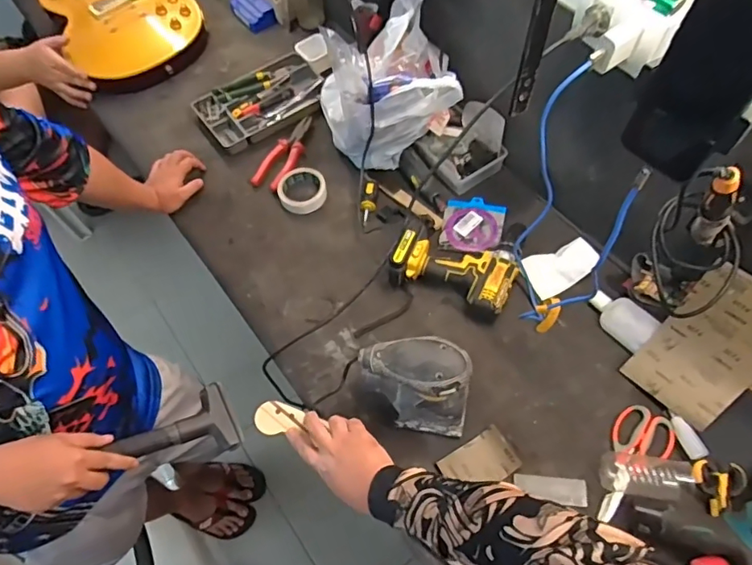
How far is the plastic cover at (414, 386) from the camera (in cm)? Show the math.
Edge pixels: (361, 374), (472, 374)
Real size across the line of sight ≈ 16.2 cm
Apparent size = 472 - 361 = 111 px
Focal length ≈ 510 px
Distance from the camera = focal length · real size / apparent size = 510 · 16.2 / 111 = 74.4 cm
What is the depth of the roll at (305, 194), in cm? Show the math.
Edge pixels: (276, 191), (327, 191)
Real size across the line of sight ≈ 10.1 cm
Apparent size = 327 - 276 = 51 px
Distance from the camera = focal length · real size / apparent size = 510 · 10.1 / 51 = 101.0 cm
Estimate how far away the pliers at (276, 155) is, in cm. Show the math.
Edge pixels: (311, 115), (254, 187)
Real size across the line of sight ≈ 19.1 cm
Apparent size = √((311 - 254)² + (187 - 115)²) = 92 px
Distance from the camera = focal length · real size / apparent size = 510 · 19.1 / 92 = 105.9 cm
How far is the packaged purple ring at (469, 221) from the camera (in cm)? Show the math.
Edge pixels: (443, 225), (504, 225)
Real size across the line of sight ≈ 11.3 cm
Apparent size = 504 - 443 = 61 px
Distance from the camera = focal length · real size / apparent size = 510 · 11.3 / 61 = 94.5 cm
